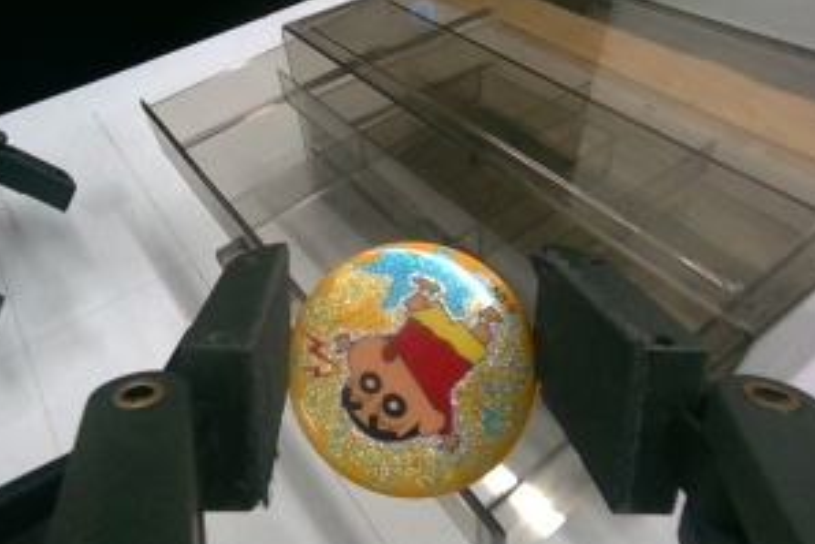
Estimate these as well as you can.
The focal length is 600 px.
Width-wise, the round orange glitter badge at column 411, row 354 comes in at four centimetres.
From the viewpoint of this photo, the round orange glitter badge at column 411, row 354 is nine centimetres away.
